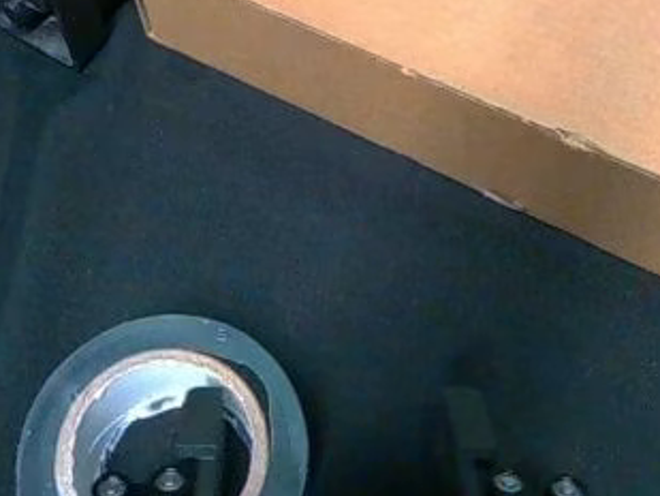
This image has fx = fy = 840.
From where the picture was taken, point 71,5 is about 0.228 metres away.
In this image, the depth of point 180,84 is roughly 0.246 metres.
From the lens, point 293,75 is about 0.229 metres away.
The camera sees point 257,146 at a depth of 0.236 metres.
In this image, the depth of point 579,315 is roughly 0.212 metres.
